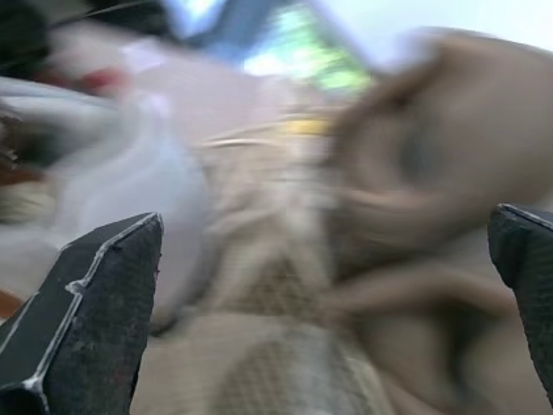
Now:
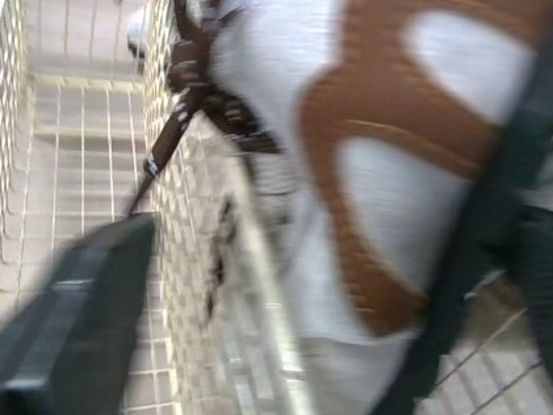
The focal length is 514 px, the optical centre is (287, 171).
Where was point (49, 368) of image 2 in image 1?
on the gripper
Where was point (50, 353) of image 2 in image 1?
on the gripper
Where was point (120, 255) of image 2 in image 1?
on the gripper
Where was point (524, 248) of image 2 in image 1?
on the gripper
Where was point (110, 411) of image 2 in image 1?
on the gripper
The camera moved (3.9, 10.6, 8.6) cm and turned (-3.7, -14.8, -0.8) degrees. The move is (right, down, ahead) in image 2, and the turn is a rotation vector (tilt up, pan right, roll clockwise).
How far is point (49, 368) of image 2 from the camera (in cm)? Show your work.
Match in image 1: it moves with the camera, so can't triangulate
Depth ≈ 6.0 cm
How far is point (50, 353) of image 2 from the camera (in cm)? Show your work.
Match in image 1: it moves with the camera, so can't triangulate
Depth ≈ 6.2 cm
